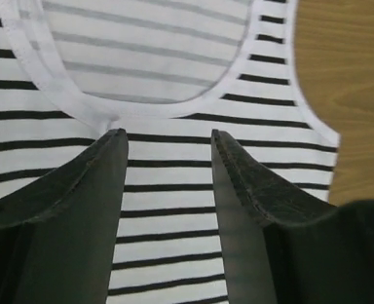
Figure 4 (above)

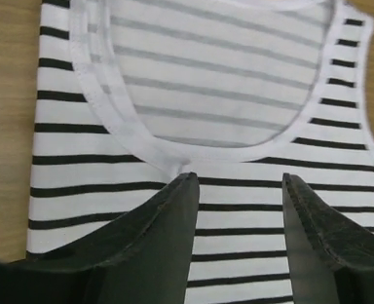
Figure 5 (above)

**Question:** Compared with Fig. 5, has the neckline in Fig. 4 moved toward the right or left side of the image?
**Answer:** left

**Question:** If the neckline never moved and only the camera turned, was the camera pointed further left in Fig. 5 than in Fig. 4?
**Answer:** yes

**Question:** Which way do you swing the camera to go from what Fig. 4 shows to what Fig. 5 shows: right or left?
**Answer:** left

